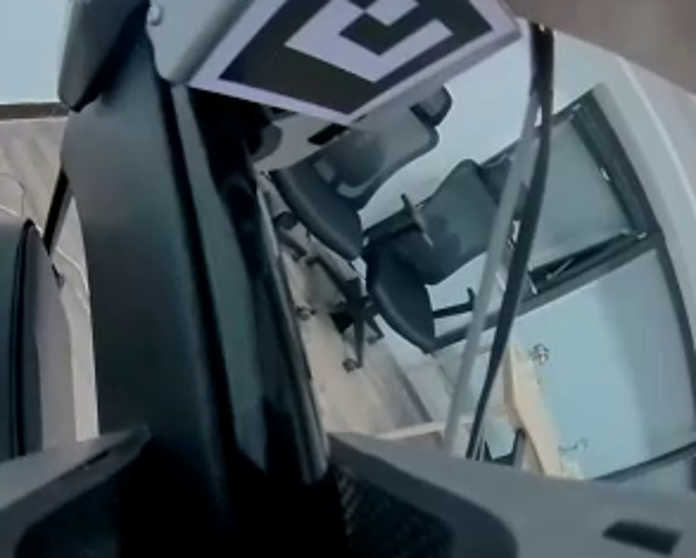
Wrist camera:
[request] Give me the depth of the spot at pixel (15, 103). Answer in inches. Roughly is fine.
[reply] 31 inches
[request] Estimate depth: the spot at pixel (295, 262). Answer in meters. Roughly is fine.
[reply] 1.93 meters
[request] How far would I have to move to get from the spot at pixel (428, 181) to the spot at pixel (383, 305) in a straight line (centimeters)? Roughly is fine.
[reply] 84 centimeters
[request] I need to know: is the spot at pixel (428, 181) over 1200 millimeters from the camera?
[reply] yes
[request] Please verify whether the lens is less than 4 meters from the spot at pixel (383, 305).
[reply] yes
